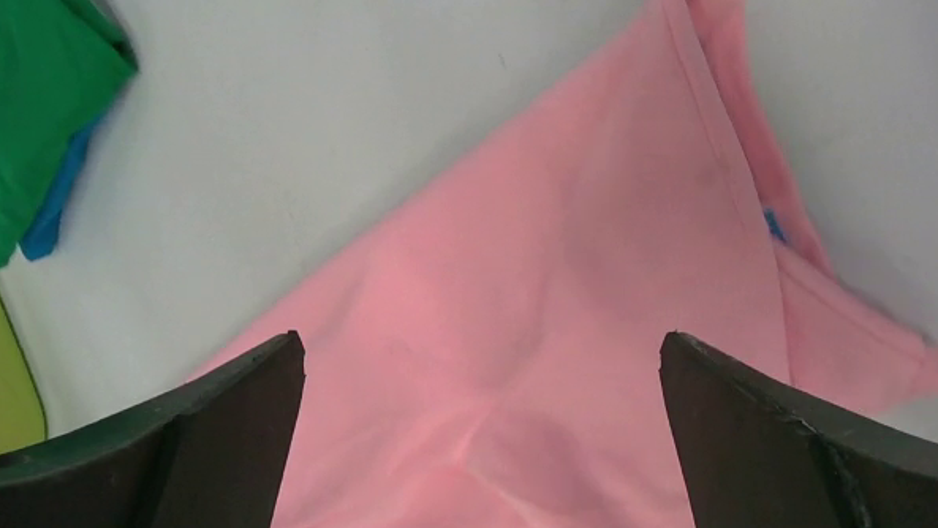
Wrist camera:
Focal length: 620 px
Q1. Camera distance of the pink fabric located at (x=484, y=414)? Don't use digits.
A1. thirty-three centimetres

